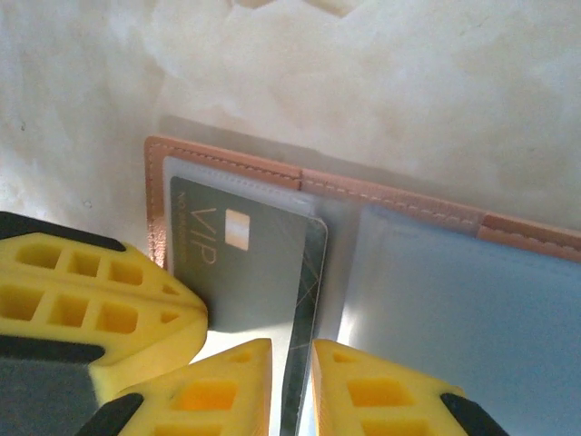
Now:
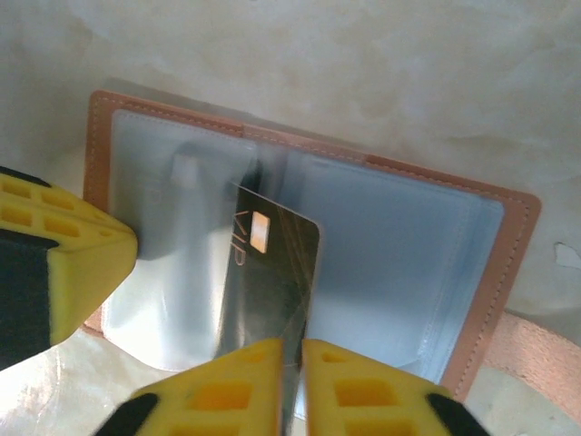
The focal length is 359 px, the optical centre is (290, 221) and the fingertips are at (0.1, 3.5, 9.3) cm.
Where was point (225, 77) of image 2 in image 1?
[303, 123]
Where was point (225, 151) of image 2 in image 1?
[278, 206]
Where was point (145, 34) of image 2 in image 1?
[214, 71]
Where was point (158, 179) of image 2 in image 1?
[211, 236]
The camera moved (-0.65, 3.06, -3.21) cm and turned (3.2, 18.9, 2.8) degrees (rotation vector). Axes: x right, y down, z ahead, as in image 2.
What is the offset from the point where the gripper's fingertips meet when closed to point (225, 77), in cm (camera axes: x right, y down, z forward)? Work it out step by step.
Match in image 1: (303, 123)
Lens distortion: small
With the camera's turn undone = (303, 123) rotated by (-3.2, -18.9, -2.8) degrees = (178, 143)
Shift in y = 143 - 77 = 66 px
Pixels from centre = 143 - 221 = -78 px
Depth = (focal length · move down - pixels from centre · move ahead) / shift = (359 · 3.06 - (-78) · (-3.21)) / 66 = (1098.54 - 250.38) / 66 = 848.16 / 66 = 12.9 cm
Right of the camera = (x - centre x) · depth / focal length = (225 - 290) · 12.9 / 359 = -2.3 cm
Down from the camera = (y - centre y) · depth / focal length = (77 - 221) · 12.9 / 359 = -5.2 cm
From the fingertips = (right, down, depth) - fingertips = (-2.3, -5.2, 12.9) - (0.1, 3.5, 9.3) = (-2.4, -8.7, 3.6) cm
Between the fingers? no
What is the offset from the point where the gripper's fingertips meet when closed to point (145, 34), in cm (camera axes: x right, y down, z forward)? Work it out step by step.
Match in image 1: (214, 71)
Lens distortion: small
With the camera's turn undone = (214, 71) rotated by (-3.2, -18.9, -2.8) degrees = (71, 82)
Shift in x = 71 - 145 = -74 px
Pixels from centre = 71 - 290 = -219 px
Depth = (focal length · move right - pixels from centre · move ahead) / shift = (359 · (-0.65) - (-219) · (-3.21)) / (-74) = (-233.35 - 702.99) / (-74) = -936.34 / (-74) = 12.7 cm
Right of the camera ≈ -5.2 cm
Down from the camera ≈ -6.8 cm
From the fingertips = (right, down, depth) - fingertips = (-5.2, -6.8, 12.7) - (0.1, 3.5, 9.3) = (-5.3, -10.3, 3.4) cm
Between the fingers? no
